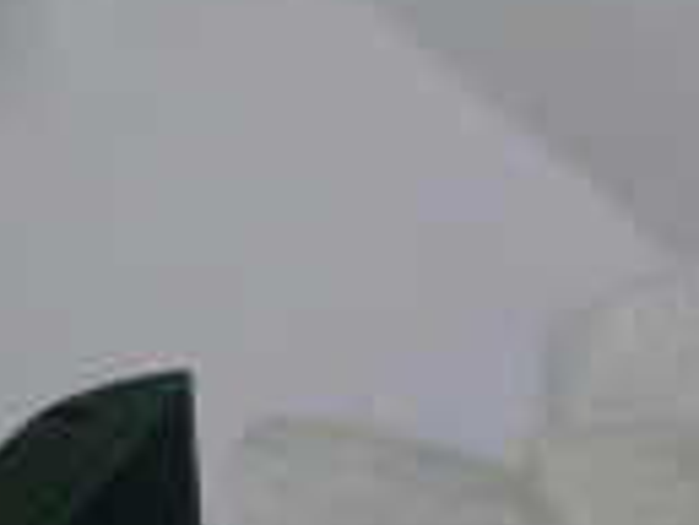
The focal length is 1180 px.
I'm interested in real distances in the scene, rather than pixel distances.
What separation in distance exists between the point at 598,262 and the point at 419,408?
5.0 centimetres

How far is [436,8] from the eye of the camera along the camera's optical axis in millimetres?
314

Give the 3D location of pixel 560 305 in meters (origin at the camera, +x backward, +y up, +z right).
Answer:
(-0.242, -0.009, 0.044)

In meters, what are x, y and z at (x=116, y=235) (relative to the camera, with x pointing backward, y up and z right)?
(-0.291, 0.006, -0.053)

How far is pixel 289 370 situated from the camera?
25.0cm

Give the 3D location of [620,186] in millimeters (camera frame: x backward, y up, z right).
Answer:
(-258, 17, 61)

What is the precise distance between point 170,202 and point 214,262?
25mm

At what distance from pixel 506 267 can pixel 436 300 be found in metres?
0.017

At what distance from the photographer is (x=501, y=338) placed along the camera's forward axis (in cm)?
24.1

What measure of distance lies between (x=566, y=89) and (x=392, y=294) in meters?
0.070

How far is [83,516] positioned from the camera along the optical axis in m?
0.078

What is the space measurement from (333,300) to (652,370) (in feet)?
0.436

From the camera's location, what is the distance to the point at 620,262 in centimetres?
24.5

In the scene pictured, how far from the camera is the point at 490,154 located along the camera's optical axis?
27.5 centimetres

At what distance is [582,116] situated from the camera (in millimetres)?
276

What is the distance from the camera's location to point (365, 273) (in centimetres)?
26.2

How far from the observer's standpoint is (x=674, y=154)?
260 millimetres
